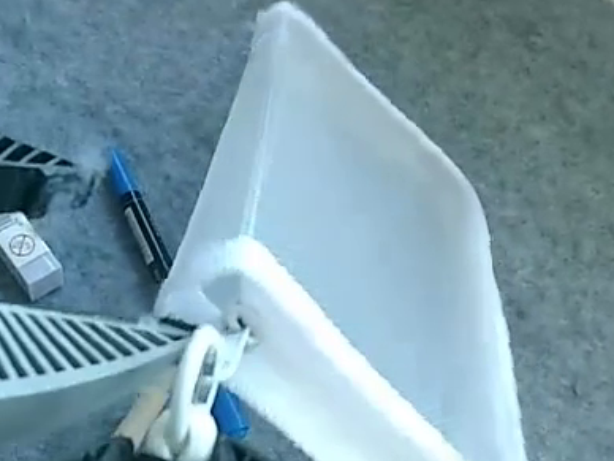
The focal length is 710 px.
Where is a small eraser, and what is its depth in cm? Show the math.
Location: (24, 252)
Edge pixels: (6, 262), (41, 238)
Apparent size = sqrt((41 - 6)^2 + (262 - 238)^2) = 42 px
Actual size ≈ 1.7 cm
Depth = focal length * actual size / apparent size = 710 * 1.7 / 42 = 28.7 cm
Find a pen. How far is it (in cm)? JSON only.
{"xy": [228, 412], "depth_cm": 28.2}
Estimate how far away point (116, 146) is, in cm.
33.0
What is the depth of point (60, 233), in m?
0.309
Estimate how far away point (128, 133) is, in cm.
33.5
